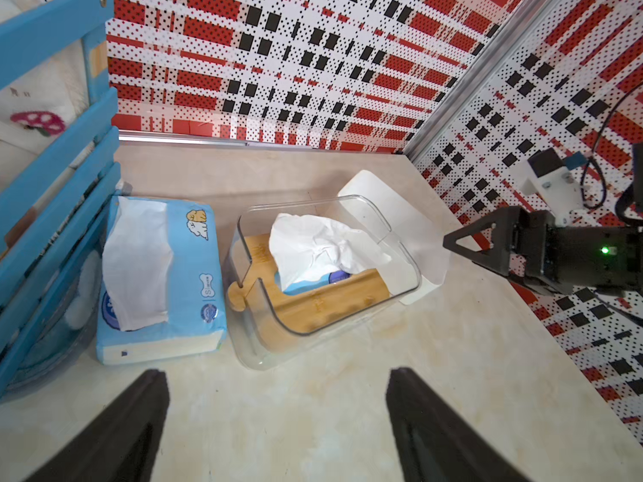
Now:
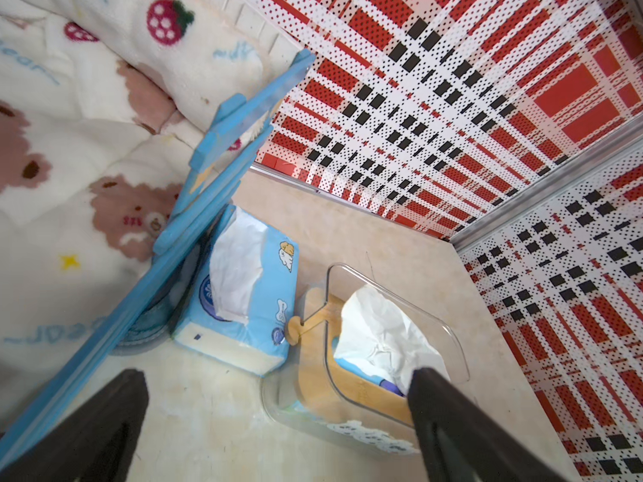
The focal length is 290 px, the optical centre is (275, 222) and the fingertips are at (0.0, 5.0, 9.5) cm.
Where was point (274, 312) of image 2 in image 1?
[199, 290]
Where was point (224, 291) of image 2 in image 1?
[130, 297]
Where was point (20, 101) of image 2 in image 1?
out of view
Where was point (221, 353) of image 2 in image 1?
[162, 353]
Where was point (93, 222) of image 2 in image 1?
out of view
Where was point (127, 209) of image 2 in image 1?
out of view
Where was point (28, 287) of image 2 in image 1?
out of view
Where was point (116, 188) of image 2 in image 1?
out of view
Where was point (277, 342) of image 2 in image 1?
[210, 319]
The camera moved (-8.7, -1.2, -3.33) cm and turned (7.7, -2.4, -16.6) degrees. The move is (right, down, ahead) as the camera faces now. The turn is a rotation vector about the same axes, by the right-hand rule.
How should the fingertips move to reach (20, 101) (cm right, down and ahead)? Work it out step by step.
Match in image 1: out of view, so can't triangulate
Estimated depth ≈ 21.0 cm
Right of the camera ≈ -18.6 cm
Down from the camera ≈ -8.3 cm
Offset = (right, down, depth) − fingertips = (-18.6, -8.3, 21.0) − (0.0, 5.0, 9.5) = (-18.6, -13.3, 11.5) cm
Would the fingertips close on that exact spot? no
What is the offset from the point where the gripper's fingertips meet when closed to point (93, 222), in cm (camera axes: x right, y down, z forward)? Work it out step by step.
Match in image 1: out of view, so can't triangulate
Estimated depth ≈ 19.1 cm
Right of the camera = (x − centre x) × depth / focal length = (93 − 275) × 19.1 / 290 = -12.0 cm
Down from the camera = (y − centre y) × depth / focal length = (222 − 222) × 19.1 / 290 = 0.0 cm
Offset = (right, down, depth) − fingertips = (-12.0, 0.0, 19.1) − (0.0, 5.0, 9.5) = (-12.0, -5.0, 9.6) cm
Would the fingertips close on that exact spot? no
